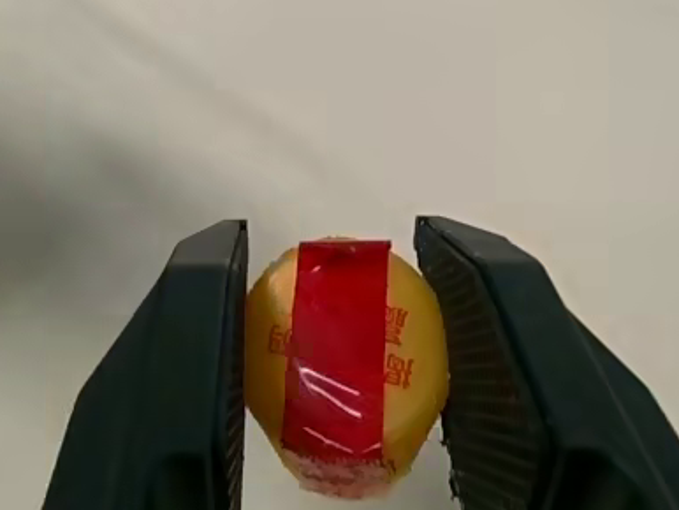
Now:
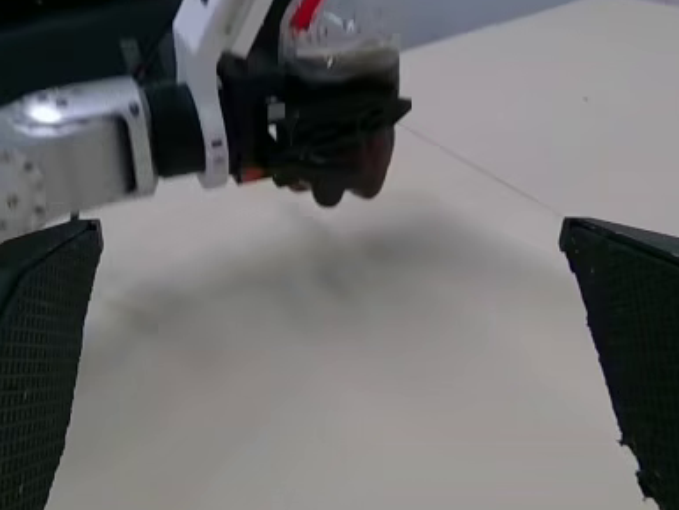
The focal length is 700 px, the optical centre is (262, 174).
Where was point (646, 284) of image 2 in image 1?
on the gripper
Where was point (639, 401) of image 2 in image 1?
on the gripper
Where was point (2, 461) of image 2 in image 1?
on the gripper
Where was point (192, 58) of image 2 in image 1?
out of view
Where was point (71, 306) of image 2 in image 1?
on the gripper
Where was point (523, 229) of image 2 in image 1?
out of view
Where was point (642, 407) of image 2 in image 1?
on the gripper
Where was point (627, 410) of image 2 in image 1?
on the gripper
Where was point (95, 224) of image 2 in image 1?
on the gripper
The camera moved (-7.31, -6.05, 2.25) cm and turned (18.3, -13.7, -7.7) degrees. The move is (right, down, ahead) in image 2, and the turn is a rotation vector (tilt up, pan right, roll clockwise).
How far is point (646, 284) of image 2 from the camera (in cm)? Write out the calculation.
Same point in image 1: it moves with the camera, so can't triangulate
Estimated depth ≈ 8.1 cm
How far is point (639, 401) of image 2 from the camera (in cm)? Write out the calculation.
Same point in image 1: it moves with the camera, so can't triangulate
Estimated depth ≈ 8.4 cm
